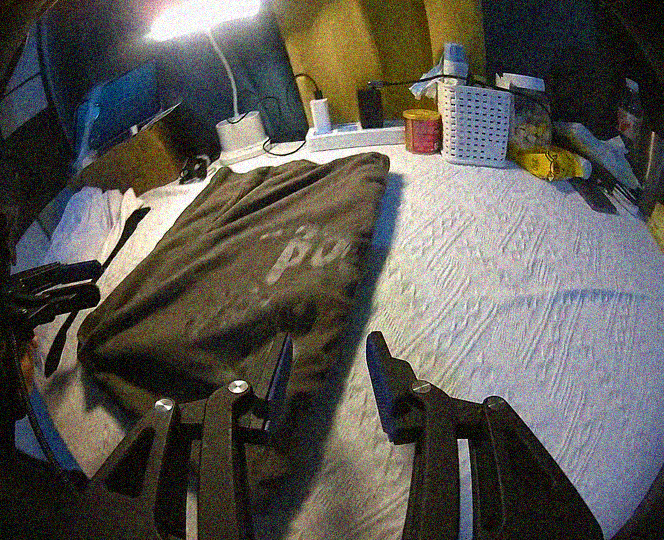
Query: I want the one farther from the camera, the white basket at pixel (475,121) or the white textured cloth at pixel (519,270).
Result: The white basket sits farther back.
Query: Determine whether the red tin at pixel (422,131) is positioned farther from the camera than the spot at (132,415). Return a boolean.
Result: true
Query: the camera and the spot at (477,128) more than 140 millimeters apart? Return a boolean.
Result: true
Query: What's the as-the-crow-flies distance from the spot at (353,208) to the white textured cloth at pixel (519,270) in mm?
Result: Straight line: 156 millimeters.
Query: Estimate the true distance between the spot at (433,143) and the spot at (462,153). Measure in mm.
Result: Just about 52 millimeters.
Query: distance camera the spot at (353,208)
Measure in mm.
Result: Estimated at 224 millimeters.
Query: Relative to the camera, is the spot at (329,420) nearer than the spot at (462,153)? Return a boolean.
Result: true
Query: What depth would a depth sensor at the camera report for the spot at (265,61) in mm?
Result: I'd say 335 millimeters.
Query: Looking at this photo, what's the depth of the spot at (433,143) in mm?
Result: 322 millimeters, roughly.
